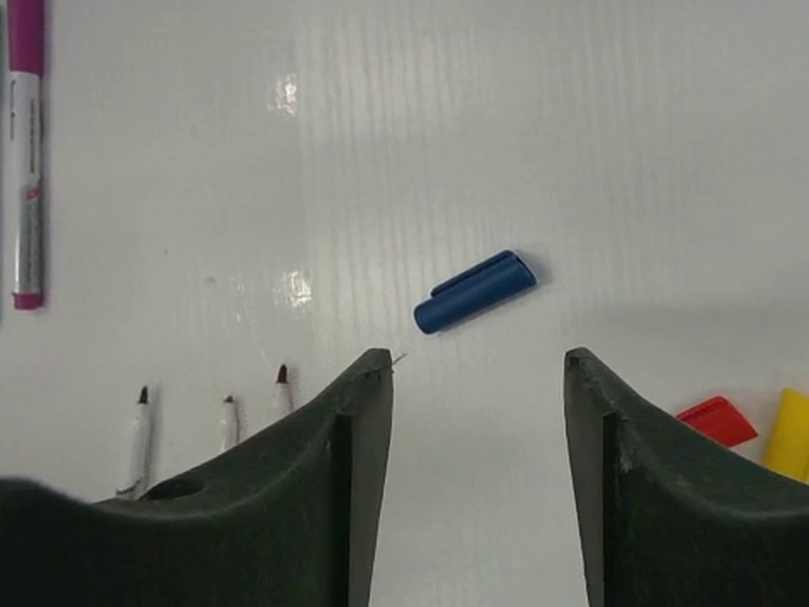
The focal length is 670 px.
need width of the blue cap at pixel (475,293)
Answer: 1.5 centimeters
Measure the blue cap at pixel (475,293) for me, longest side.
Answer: 4.2 centimeters
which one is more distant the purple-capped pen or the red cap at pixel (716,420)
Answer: The purple-capped pen
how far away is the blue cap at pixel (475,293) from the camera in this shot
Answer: 21.2 centimeters
